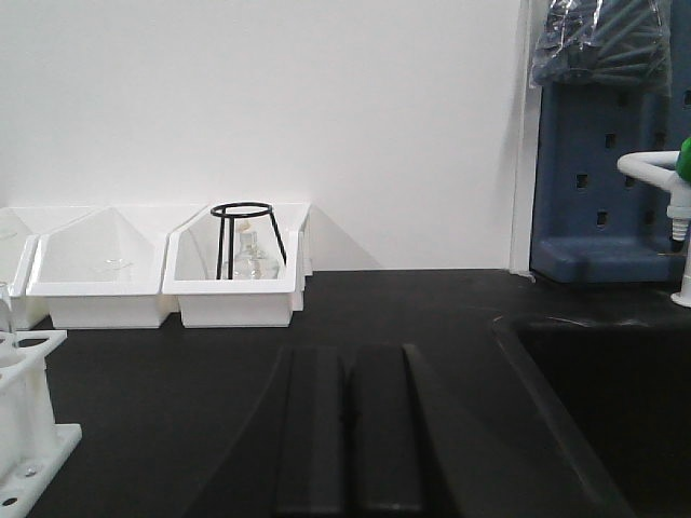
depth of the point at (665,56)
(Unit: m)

Close to 0.678 meters.

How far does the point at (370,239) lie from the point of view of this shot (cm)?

That's 84.9 centimeters.

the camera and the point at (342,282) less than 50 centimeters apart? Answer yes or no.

no

